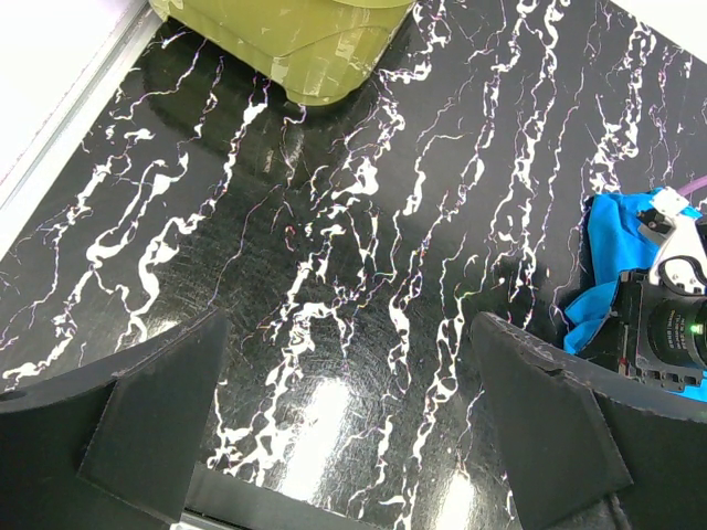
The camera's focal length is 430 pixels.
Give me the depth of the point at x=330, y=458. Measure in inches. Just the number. 14.4
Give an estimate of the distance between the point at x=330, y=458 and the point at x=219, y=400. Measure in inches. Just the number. 4.2
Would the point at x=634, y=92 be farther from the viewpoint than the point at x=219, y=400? yes
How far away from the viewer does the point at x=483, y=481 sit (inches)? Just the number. 15.7
